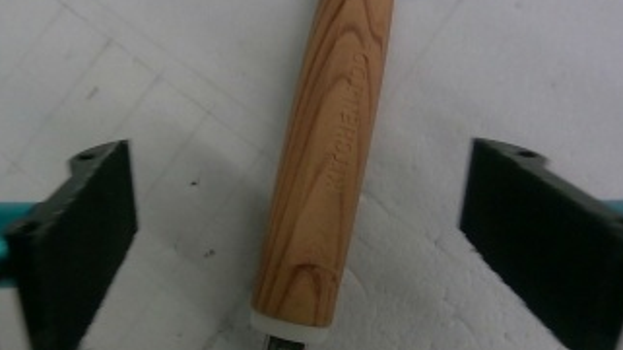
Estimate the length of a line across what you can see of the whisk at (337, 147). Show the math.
True size ≈ 2.1 cm
Endpoints: (286, 137), (368, 153)
Apparent size = √((368 - 286)² + (153 - 137)²) = 84 px
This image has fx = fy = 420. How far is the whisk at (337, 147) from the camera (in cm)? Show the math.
Depth = focal length × true size / apparent size = 420 × 2.1 / 84 = 10.5 cm
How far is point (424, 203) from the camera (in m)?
0.118
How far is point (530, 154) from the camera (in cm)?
8.7
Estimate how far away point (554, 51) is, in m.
0.121
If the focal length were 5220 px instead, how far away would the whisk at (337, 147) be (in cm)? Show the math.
Depth = focal length × true size / apparent size = 5220 × 2.1 / 84 = 130.5 cm
